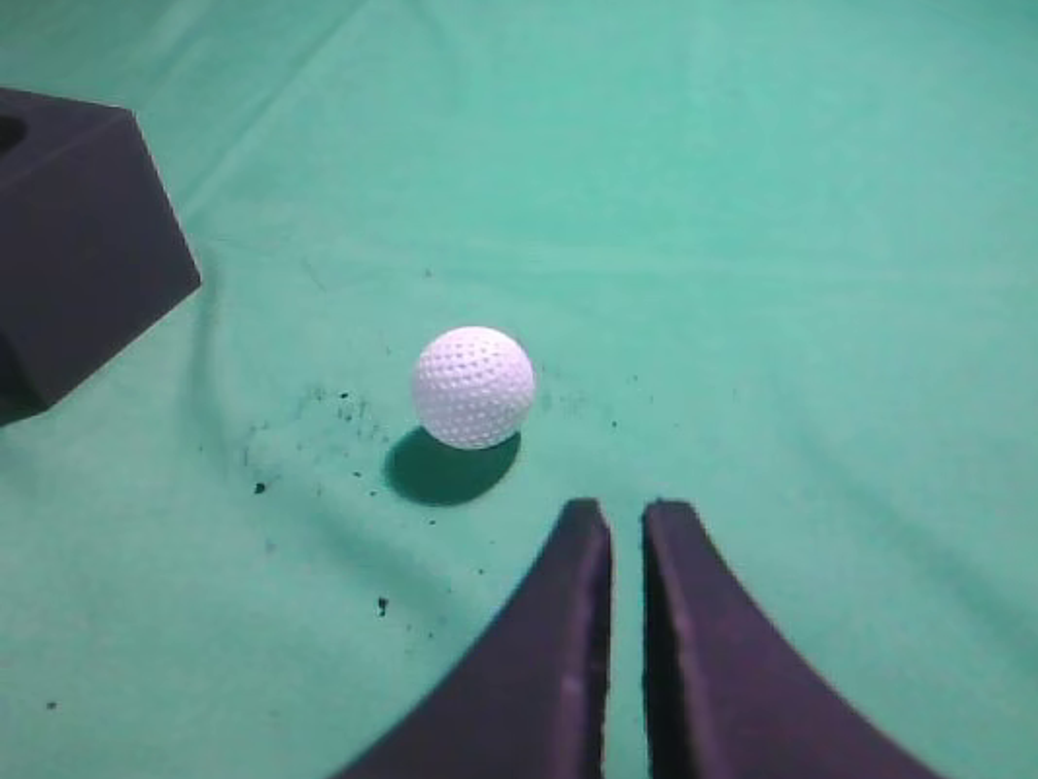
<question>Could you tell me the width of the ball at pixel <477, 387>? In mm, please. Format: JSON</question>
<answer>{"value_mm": 38}</answer>
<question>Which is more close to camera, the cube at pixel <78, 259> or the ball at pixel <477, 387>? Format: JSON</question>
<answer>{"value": "ball"}</answer>
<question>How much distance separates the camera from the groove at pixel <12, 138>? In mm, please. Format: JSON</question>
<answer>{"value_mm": 344}</answer>
